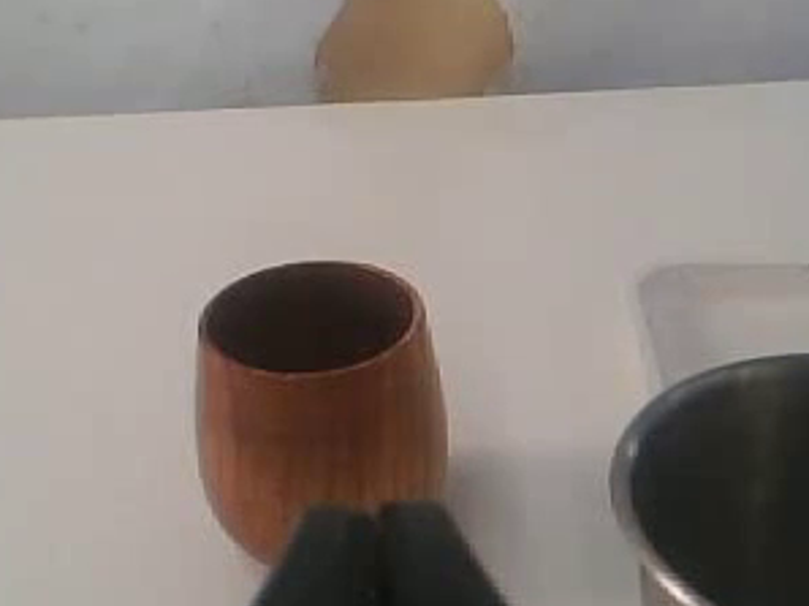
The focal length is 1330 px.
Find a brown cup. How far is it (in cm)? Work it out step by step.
Location: (318, 392)
Edges: (200, 430), (438, 378)
Apparent span = √((438 - 200)² + (430 - 378)²) = 244 px
Actual span ≈ 6.9 cm
Depth = focal length · actual span / apparent span = 1330 · 6.9 / 244 = 37.6 cm
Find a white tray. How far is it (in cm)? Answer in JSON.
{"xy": [712, 316], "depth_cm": 51.8}
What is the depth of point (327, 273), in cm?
40.5
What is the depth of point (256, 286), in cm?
40.0
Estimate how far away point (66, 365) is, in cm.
51.3
